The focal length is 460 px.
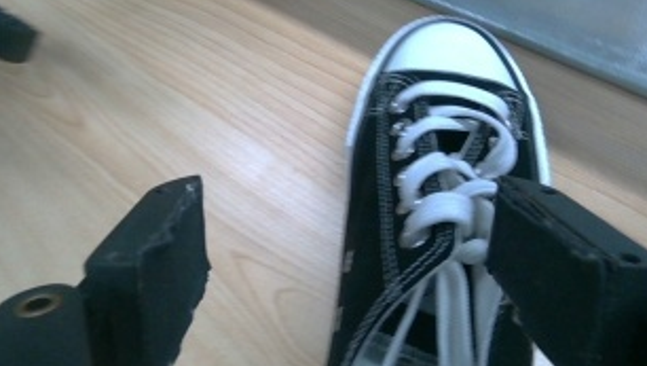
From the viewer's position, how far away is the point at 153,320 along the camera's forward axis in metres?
0.070

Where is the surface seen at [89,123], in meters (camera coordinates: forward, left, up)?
(0.282, 0.146, 0.037)

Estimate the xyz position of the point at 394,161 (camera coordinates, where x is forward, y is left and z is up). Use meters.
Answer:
(0.183, -0.028, 0.008)

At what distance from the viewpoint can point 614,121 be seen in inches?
9.74

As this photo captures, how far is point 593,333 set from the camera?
70 millimetres

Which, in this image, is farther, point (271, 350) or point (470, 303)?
point (271, 350)

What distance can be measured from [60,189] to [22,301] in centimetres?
22.1

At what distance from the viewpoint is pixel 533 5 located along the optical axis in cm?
29.4

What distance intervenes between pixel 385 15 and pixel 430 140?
0.507 feet

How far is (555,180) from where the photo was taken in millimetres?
233

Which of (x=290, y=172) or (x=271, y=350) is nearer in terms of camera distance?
(x=271, y=350)

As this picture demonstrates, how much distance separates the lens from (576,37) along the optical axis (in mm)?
277

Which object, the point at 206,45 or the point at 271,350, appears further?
the point at 206,45

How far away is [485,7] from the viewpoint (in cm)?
29.5

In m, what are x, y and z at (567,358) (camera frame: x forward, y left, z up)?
(0.075, -0.039, -0.028)

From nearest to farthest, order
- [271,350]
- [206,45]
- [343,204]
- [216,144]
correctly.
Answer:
1. [271,350]
2. [343,204]
3. [216,144]
4. [206,45]

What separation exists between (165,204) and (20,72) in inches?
11.92

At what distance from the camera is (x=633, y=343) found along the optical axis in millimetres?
70

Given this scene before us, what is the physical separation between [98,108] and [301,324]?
19.1cm

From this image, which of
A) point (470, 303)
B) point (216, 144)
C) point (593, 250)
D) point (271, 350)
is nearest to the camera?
point (593, 250)

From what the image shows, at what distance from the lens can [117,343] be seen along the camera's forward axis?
6.9 cm

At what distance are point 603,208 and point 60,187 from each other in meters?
0.288
